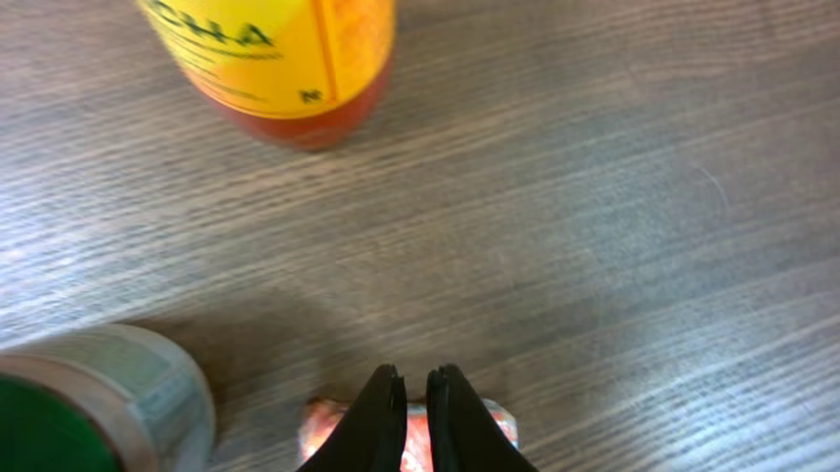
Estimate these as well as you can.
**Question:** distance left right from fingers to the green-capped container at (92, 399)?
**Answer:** Left: 2.8 inches

